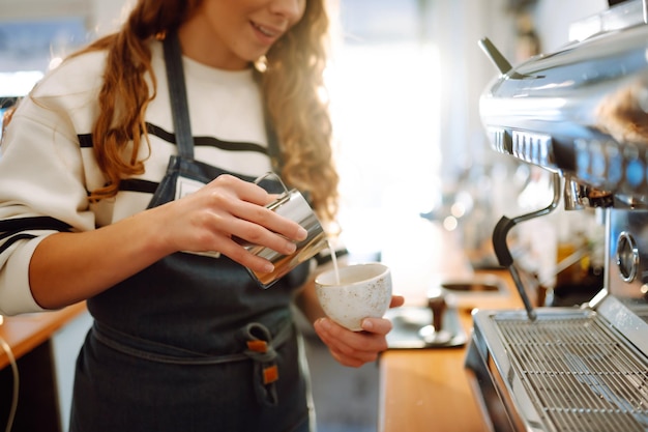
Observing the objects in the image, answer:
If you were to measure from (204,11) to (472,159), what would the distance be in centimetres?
296

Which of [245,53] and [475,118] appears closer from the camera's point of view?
[245,53]

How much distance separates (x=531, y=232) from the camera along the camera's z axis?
1789 mm

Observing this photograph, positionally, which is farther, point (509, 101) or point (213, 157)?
point (213, 157)

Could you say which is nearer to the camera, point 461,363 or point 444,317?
point 461,363

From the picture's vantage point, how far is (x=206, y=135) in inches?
39.9

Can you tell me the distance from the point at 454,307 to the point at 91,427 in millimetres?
1041

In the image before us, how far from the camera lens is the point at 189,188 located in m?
0.93

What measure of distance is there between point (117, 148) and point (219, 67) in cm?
28

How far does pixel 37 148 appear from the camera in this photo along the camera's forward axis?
83cm

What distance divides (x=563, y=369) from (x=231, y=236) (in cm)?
44

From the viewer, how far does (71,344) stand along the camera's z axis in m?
2.07

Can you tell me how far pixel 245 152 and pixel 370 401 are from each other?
6.98 ft

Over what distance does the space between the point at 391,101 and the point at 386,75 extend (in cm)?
22

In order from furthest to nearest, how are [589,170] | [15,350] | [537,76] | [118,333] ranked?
1. [15,350]
2. [118,333]
3. [537,76]
4. [589,170]

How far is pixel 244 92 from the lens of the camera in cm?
112

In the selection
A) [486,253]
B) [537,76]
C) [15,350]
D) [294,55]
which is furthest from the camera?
[486,253]

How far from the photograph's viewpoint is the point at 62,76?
0.90 meters

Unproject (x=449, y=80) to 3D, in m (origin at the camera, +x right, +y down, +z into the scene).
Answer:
(0.98, -1.05, 4.57)

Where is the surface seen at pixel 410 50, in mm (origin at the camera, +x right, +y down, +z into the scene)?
(724, -1388, 4934)

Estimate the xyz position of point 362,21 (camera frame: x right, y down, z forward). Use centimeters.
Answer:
(32, -162, 490)

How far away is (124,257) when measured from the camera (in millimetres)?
745

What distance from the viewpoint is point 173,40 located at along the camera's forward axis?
1035 mm
